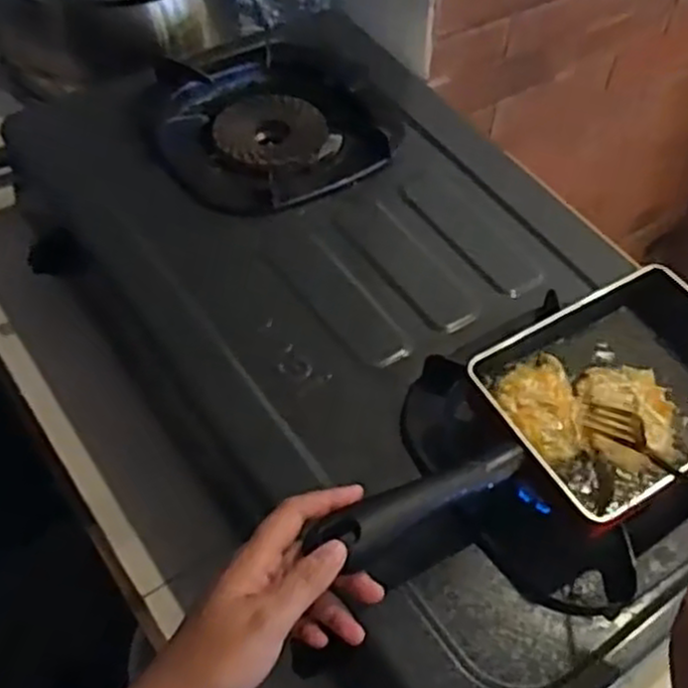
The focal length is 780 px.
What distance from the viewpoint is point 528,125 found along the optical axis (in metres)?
1.20

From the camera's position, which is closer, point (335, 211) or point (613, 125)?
point (335, 211)

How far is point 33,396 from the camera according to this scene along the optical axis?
710 millimetres

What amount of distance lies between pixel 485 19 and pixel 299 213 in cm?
46.8

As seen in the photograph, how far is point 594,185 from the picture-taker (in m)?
1.44

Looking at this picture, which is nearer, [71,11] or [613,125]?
[71,11]

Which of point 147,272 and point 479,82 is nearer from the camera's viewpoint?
point 147,272

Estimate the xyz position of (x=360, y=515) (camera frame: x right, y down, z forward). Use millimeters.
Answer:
(9, 94, 421)

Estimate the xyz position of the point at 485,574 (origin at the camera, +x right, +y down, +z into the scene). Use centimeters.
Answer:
(9.1, 14.7, 48.4)

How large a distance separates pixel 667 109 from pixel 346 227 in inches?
38.11

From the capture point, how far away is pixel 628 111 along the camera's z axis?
132.6cm

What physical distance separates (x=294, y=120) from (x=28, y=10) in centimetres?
33.0

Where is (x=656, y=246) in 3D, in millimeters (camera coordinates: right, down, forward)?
(727, -227, 1777)

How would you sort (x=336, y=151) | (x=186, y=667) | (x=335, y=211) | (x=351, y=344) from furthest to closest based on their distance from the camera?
1. (x=336, y=151)
2. (x=335, y=211)
3. (x=351, y=344)
4. (x=186, y=667)

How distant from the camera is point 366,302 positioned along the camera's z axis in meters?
0.62

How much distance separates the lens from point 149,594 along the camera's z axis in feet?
1.99

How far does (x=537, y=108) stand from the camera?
118.5 cm

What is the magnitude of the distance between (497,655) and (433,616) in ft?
0.15

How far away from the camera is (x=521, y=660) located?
1.491ft

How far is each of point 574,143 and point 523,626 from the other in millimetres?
1022

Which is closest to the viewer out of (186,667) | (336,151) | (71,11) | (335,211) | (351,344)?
(186,667)

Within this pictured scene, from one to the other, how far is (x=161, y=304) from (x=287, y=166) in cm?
21.2

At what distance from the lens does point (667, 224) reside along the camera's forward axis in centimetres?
172.6
